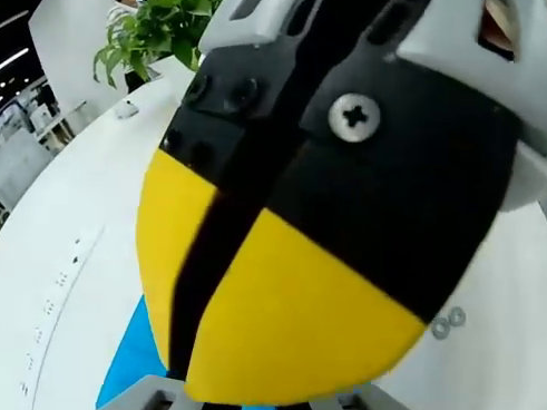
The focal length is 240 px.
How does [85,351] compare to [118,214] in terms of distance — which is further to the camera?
[118,214]

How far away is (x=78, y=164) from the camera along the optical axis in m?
0.410

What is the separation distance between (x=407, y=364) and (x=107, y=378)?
18.1cm

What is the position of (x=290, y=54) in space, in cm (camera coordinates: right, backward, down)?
(0.3, -3.0, -2.3)

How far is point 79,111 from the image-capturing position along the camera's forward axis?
6.167ft

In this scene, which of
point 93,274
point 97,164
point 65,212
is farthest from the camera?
point 97,164

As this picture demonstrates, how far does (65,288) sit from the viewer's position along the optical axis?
0.596ft

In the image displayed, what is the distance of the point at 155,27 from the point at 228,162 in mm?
497

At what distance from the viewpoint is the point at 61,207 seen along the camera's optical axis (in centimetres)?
29.9

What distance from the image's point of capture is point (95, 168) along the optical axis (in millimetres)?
363

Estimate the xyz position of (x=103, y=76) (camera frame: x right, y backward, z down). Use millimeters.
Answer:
(-1727, -1671, -1353)

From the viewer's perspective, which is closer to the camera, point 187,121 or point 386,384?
point 187,121

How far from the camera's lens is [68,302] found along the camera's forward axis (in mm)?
168

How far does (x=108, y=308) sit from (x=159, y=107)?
0.525 m

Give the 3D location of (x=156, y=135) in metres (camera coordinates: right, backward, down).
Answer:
(-0.221, -0.394, -0.135)

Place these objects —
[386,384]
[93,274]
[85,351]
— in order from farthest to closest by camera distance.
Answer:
[93,274] > [85,351] > [386,384]

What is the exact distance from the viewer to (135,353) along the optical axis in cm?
9.9

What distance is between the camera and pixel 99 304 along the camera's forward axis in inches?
6.57

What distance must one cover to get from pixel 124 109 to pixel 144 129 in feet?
0.695

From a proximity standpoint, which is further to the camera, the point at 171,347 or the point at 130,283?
the point at 130,283

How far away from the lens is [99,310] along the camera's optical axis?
0.532ft

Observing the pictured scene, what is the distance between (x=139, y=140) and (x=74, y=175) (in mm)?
186
